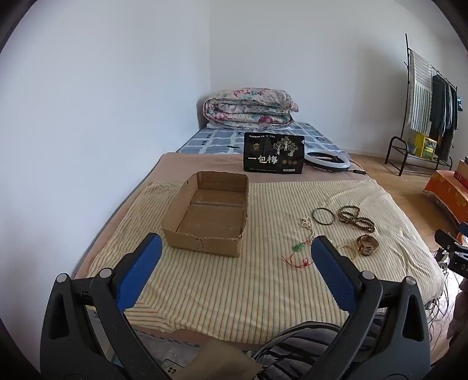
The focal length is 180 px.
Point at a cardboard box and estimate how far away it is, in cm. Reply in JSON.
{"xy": [205, 218], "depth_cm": 45.3}
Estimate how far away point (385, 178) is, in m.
1.327
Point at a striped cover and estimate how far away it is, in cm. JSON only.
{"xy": [247, 298], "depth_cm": 27.3}
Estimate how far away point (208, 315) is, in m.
0.241
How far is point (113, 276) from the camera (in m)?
0.060
